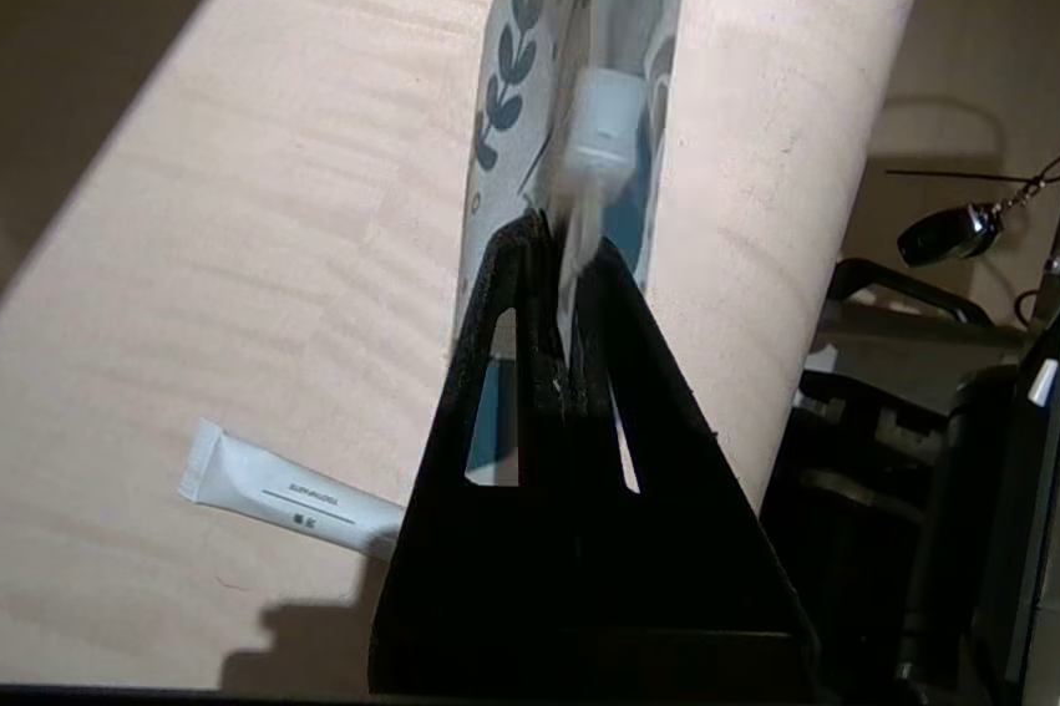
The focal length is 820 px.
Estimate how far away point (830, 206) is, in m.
0.24
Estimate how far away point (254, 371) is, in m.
0.21
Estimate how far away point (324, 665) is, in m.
0.19
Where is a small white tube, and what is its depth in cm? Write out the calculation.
Location: (290, 498)
Edges: (189, 456), (380, 541)
Size in pixels = √((380 - 189)² + (541 - 456)²) = 209 px
Physical size ≈ 5.1 cm
Distance = focal length · physical size / size in pixels = 820 · 5.1 / 209 = 20.0 cm
